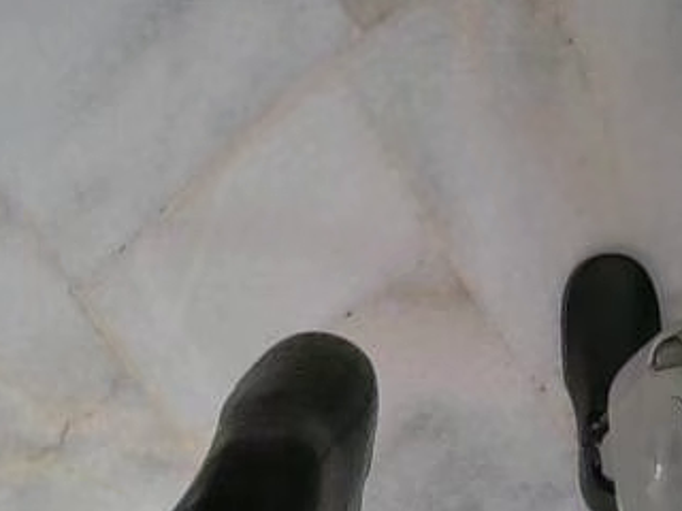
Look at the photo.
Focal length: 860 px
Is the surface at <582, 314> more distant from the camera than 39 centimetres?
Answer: Yes.
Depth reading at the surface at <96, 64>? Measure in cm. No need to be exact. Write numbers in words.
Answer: Sixty-four centimetres.
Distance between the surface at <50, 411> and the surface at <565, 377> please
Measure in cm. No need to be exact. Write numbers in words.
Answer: Thirty-eight centimetres.
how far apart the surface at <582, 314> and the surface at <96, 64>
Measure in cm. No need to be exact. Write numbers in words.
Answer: Thirty-eight centimetres.
